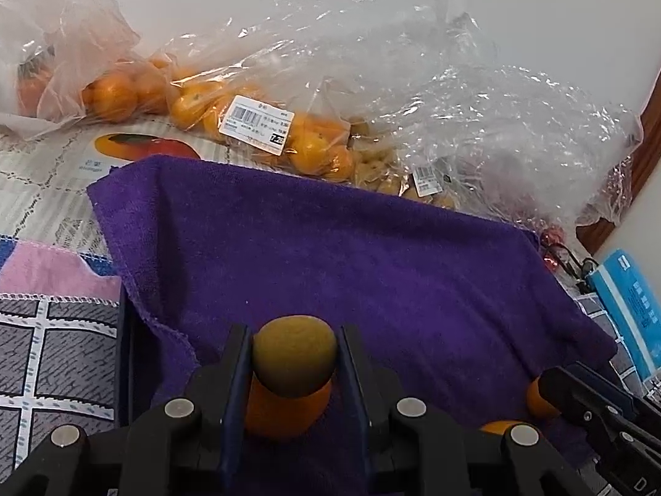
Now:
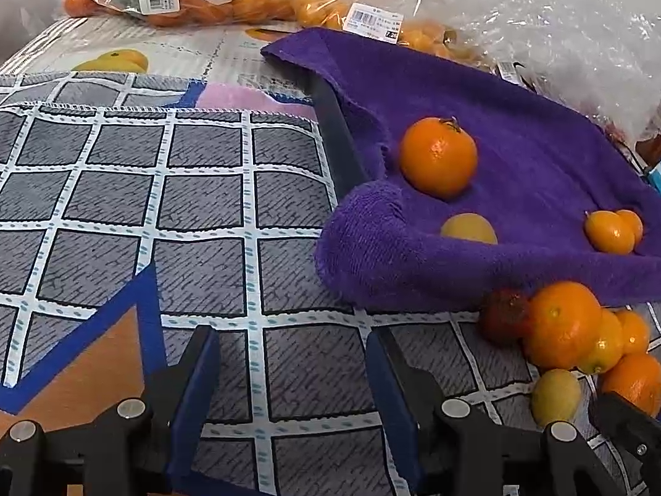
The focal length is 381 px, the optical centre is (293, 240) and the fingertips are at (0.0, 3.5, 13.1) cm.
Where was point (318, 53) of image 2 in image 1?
[133, 213]
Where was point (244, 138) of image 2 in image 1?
[33, 346]
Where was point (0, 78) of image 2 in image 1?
out of view
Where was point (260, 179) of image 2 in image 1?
[37, 422]
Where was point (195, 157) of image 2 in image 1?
out of view
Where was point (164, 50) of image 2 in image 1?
out of view
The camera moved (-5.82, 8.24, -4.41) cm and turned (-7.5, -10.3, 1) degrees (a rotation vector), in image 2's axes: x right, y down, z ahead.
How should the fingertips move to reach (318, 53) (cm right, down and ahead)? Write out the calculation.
Same point in image 1: (133, 213)
Lens distortion: too large to triangulate
Depth by eye ≈ 21.4 cm
Right of the camera ≈ 1.5 cm
Down from the camera ≈ -11.5 cm
Offset = (right, down, depth) − fingertips = (1.5, -11.5, 21.4) − (0.0, 3.5, 13.1) = (1.5, -15.0, 8.3) cm
Between the fingers? no
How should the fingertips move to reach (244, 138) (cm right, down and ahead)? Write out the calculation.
Same point in image 1: (33, 346)
Lens distortion: too large to triangulate
Depth by eye ≈ 19.5 cm
Right of the camera ≈ -2.6 cm
Down from the camera ≈ -5.4 cm
Offset = (right, down, depth) − fingertips = (-2.6, -5.4, 19.5) − (0.0, 3.5, 13.1) = (-2.6, -8.9, 6.4) cm
Between the fingers? no
